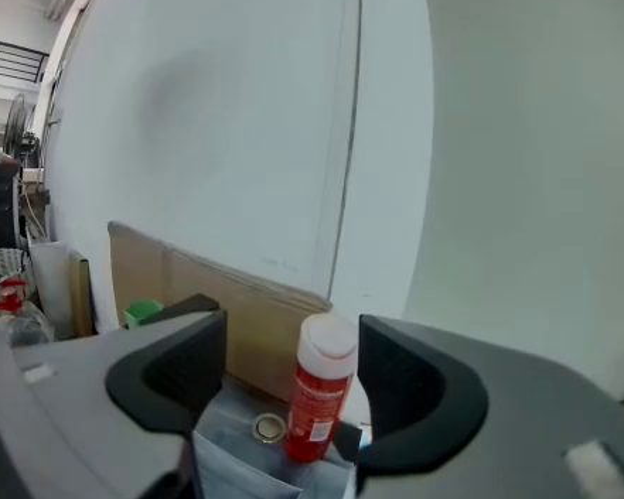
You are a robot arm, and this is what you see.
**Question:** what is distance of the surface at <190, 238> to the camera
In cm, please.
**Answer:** 38.5 cm.

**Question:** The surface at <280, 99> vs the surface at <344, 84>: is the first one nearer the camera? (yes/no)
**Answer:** No.

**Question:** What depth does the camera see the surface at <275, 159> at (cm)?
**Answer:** 30.5 cm.

